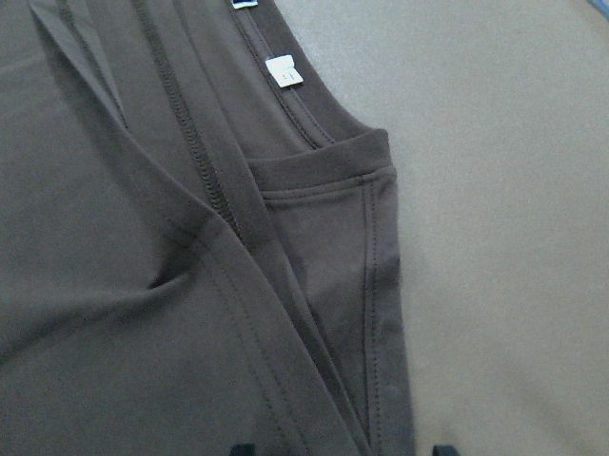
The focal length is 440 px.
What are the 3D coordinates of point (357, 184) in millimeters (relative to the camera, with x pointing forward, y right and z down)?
(189, 22, -18)

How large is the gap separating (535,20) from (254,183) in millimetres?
164

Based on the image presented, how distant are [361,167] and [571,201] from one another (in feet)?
0.288

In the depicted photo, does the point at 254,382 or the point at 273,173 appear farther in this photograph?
the point at 273,173

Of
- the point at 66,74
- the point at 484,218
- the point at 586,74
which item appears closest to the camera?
the point at 484,218

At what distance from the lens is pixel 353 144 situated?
0.193m

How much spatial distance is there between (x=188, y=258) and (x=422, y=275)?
3.78 inches

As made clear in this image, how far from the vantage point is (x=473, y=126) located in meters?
0.199

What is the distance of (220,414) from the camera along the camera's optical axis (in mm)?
160

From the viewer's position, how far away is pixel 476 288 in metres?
0.172

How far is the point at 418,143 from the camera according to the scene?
7.81 inches

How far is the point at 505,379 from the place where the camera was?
158 mm

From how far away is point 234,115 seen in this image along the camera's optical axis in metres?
0.209

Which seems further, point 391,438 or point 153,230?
point 153,230

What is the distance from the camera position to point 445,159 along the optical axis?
7.65 inches

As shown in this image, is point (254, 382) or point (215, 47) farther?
point (215, 47)

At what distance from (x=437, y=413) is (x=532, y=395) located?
3.4cm

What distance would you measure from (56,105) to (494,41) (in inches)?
8.68

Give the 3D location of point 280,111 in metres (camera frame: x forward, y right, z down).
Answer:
(0.208, -0.012, -0.054)

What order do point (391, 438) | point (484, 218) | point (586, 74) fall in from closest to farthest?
point (391, 438) < point (484, 218) < point (586, 74)

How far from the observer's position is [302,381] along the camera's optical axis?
0.162 metres

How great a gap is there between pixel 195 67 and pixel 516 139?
0.157 m

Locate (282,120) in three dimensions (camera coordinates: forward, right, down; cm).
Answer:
(20.6, -1.1, -5.0)
